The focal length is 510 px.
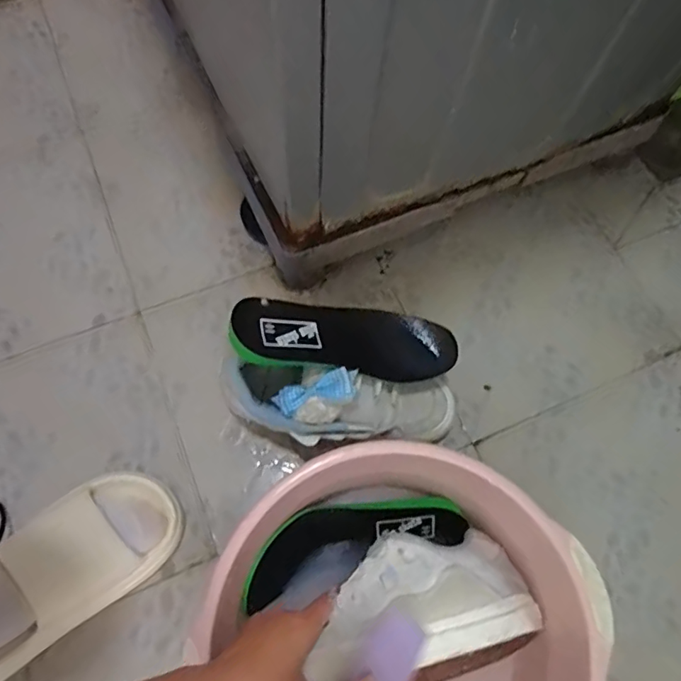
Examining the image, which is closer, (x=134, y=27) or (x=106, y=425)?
(x=106, y=425)

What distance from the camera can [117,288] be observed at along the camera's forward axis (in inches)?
24.87

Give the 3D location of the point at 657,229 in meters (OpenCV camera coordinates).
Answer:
(0.438, -0.154, 0.710)

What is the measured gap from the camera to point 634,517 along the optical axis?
1.877 feet

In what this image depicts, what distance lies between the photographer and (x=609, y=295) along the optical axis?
26.27 inches

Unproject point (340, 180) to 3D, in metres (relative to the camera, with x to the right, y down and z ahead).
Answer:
(0.000, -0.155, 0.498)

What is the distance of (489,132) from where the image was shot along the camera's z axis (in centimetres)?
52.1

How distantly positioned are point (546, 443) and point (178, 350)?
1.456ft

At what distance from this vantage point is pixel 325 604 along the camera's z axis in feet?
1.45

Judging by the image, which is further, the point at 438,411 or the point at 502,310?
the point at 502,310

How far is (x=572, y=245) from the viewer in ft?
2.29

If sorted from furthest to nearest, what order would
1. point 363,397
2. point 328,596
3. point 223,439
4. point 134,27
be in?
point 134,27 → point 223,439 → point 363,397 → point 328,596

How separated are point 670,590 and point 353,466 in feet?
1.26

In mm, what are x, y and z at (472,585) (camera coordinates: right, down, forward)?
(114, 211, 444)

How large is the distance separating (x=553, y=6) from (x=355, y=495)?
47.7 centimetres

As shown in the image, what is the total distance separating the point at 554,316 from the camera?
657 millimetres

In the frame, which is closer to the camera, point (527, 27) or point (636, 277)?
point (527, 27)

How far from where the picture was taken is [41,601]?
1.523ft

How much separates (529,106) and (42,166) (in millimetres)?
649

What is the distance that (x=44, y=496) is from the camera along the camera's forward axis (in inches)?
21.43

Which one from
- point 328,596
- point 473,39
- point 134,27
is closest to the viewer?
point 473,39

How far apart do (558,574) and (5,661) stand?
1.614 ft

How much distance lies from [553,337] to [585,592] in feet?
1.05
